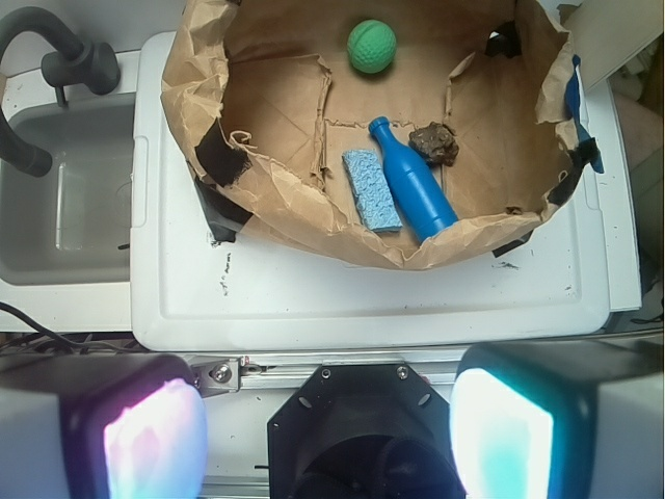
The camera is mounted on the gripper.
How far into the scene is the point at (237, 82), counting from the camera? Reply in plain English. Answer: Estimated at 29.7 centimetres.
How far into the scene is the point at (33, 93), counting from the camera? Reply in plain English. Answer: Estimated at 32.3 centimetres.
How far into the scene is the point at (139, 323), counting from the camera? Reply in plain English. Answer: Estimated at 28.2 centimetres.
